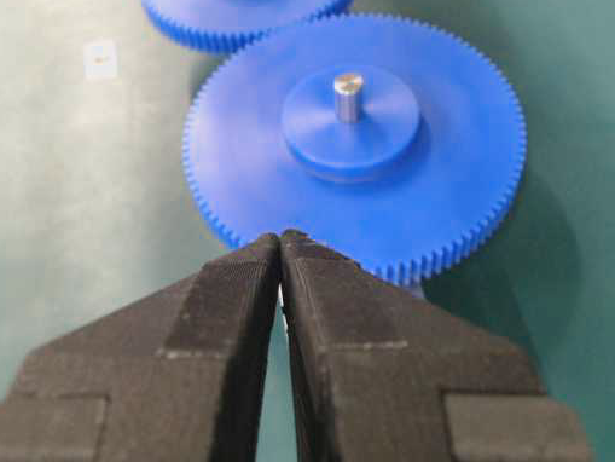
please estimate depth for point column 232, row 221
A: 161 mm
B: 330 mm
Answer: B: 330 mm
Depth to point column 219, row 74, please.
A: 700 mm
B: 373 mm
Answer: B: 373 mm
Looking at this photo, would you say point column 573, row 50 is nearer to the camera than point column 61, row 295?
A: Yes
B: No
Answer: B: No
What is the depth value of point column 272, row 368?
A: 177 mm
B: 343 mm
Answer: B: 343 mm
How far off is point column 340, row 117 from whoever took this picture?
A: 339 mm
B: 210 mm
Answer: A: 339 mm
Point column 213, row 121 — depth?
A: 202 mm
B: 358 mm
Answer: B: 358 mm
